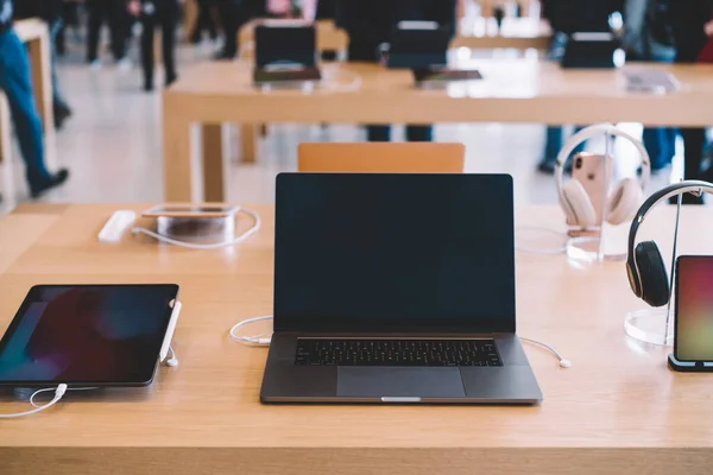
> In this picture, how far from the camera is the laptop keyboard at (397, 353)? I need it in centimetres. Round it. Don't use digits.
Two hundred one centimetres.
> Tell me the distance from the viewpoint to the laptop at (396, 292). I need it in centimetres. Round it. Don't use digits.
Two hundred eight centimetres.
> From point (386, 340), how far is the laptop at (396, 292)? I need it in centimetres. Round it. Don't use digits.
Seven centimetres.
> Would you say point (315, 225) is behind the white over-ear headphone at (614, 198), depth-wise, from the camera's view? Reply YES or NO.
NO.
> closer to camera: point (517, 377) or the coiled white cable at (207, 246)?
Point (517, 377).
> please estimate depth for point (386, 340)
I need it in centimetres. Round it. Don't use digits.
Two hundred five centimetres.
